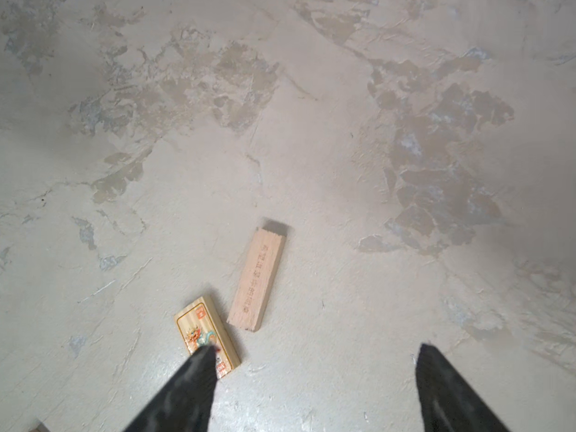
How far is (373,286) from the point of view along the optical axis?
25.3 cm

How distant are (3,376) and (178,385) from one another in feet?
1.133

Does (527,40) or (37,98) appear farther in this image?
(37,98)

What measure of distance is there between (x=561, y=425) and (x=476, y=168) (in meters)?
0.180

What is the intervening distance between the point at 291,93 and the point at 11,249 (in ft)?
1.037

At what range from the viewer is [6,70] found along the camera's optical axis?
1.278ft

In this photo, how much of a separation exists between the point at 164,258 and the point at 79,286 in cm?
8.7

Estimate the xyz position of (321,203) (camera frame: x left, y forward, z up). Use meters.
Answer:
(-0.030, 0.274, 0.011)

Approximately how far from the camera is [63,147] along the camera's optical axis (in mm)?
350

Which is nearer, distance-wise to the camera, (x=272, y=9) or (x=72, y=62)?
(x=272, y=9)

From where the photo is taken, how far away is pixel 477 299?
23.3cm

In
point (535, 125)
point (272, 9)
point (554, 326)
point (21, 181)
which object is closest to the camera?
point (554, 326)

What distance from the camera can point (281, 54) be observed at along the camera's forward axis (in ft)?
1.007

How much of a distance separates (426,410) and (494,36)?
305mm

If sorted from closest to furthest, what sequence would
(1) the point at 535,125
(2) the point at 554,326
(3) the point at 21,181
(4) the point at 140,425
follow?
1. (4) the point at 140,425
2. (2) the point at 554,326
3. (1) the point at 535,125
4. (3) the point at 21,181

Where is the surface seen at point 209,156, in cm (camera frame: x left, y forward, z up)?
(7.4, 30.8, 5.5)

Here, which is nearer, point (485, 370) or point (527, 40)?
point (485, 370)

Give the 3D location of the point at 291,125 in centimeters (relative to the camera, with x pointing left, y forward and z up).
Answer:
(-0.5, 29.2, 8.1)

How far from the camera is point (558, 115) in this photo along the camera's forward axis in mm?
236

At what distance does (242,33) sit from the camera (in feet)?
1.056

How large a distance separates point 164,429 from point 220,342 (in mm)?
201

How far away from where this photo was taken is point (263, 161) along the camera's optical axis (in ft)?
0.962

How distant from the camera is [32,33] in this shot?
1.284ft
